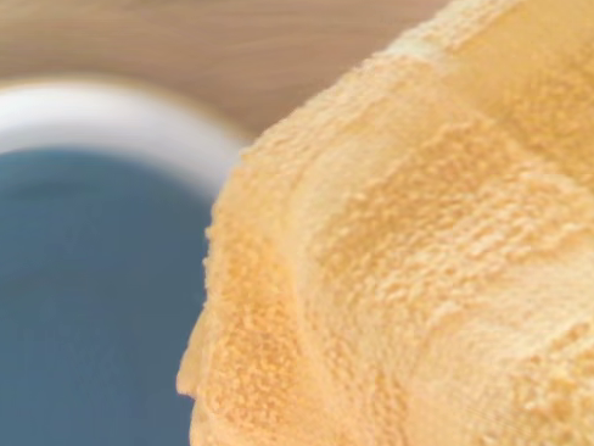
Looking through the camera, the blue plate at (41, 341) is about 12.2 inches away.
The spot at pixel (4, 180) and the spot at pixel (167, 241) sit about 2.9 inches from each other.
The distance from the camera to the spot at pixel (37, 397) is 12.0 inches.
